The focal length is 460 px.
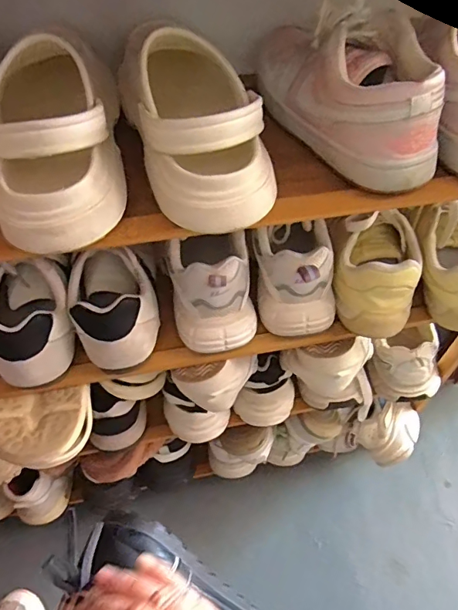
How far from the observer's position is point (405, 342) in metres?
0.647

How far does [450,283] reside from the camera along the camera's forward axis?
462mm

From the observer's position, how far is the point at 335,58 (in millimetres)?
347

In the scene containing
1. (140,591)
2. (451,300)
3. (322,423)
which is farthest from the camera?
(322,423)

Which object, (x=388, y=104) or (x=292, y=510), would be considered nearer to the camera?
(x=388, y=104)

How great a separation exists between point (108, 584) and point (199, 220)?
0.243 meters

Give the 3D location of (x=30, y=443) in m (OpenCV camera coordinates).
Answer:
(-0.195, 0.137, 0.453)

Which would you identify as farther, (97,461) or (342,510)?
(342,510)

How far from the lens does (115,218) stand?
13.19 inches

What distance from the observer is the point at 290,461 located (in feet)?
2.527

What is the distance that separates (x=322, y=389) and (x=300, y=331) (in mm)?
118

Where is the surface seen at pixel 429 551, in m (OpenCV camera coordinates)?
(0.332, 0.409, 0.736)

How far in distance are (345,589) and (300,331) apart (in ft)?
1.587

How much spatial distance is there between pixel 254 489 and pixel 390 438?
10.04 inches

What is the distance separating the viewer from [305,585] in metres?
0.718

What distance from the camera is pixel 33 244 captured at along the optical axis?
12.67 inches

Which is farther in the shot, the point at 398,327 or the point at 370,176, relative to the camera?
the point at 398,327

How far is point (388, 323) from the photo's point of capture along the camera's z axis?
1.568 ft

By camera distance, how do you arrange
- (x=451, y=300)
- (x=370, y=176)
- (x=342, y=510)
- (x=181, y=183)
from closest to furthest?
(x=181, y=183) → (x=370, y=176) → (x=451, y=300) → (x=342, y=510)

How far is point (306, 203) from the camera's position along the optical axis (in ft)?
1.184

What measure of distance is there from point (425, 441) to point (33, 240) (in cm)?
81.6

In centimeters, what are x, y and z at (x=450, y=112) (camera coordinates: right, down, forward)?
(17.2, -14.9, 35.4)

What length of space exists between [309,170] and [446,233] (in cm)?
19.0
